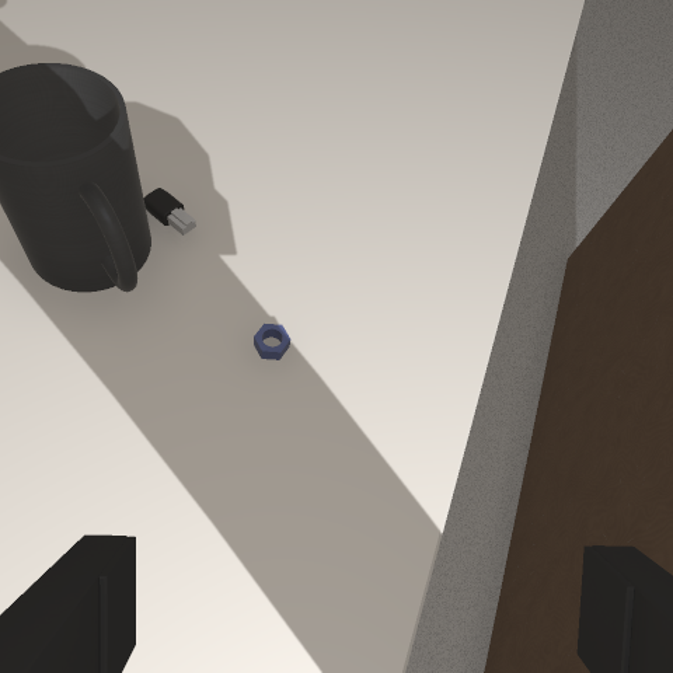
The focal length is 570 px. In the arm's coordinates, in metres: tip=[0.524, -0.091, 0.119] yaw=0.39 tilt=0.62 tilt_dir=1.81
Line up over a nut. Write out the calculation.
Nut: pixel (271, 332)
Where the gripper would land if lowered vertically: (285, 639)
Error right in the picture ≈ -0.016 m
Error up in the picture ≈ 0.166 m
Picture right, in the arm's axes = (cos(yaw), sin(yaw)) = (cos(0.39), sin(0.39)) = (0.925, 0.380)
Picture up, in the arm's axes = (-sin(yaw), cos(yaw)) = (-0.380, 0.925)
Move = error right × picture right + error up × picture up = -0.016 × (0.925, 0.380) + 0.166 × (-0.380, 0.925) = (-0.078, 0.147) m
Goal = tip + move = (0.524, -0.091) + (-0.078, 0.147) = (0.446, 0.056) m
Length of the move = √((-0.078)² + 0.147²) = 0.166 m
Lined up before the move (within 0.02 m)? 0.166 ≥ 0.02, so no
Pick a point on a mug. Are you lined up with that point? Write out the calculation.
Mug: pixel (60, 189)
Where the gripper would land if lowered vertically: (285, 639)
Error right in the picture ≈ -0.125 m
Error up in the picture ≈ 0.190 m
Picture right, in the arm's axes = (cos(yaw), sin(yaw)) = (cos(0.39), sin(0.39)) = (0.925, 0.380)
Picture up, in the arm's axes = (-sin(yaw), cos(yaw)) = (-0.380, 0.925)
Move = error right × picture right + error up × picture up = -0.125 × (0.925, 0.380) + 0.190 × (-0.380, 0.925) = (-0.188, 0.128) m
Goal = tip + move = (0.524, -0.091) + (-0.188, 0.128) = (0.336, 0.037) m
Length of the move = √((-0.188)² + 0.128²) = 0.227 m
Lined up (within 0.02 m)? 0.227 ≥ 0.02, so no
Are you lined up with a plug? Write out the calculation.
Plug: pixel (168, 211)
Where the gripper would land if lowered vertically: (285, 639)
Error right in the picture ≈ -0.089 m
Error up in the picture ≈ 0.250 m
Picture right, in the arm's axes = (cos(yaw), sin(yaw)) = (cos(0.39), sin(0.39)) = (0.925, 0.380)
Picture up, in the arm's axes = (-sin(yaw), cos(yaw)) = (-0.380, 0.925)
Move = error right × picture right + error up × picture up = -0.089 × (0.925, 0.380) + 0.250 × (-0.380, 0.925) = (-0.177, 0.197) m
Goal = tip + move = (0.524, -0.091) + (-0.177, 0.197) = (0.347, 0.106) m
Length of the move = √((-0.177)² + 0.197²) = 0.265 m
Lined up (within 0.02 m)? 0.265 ≥ 0.02, so no
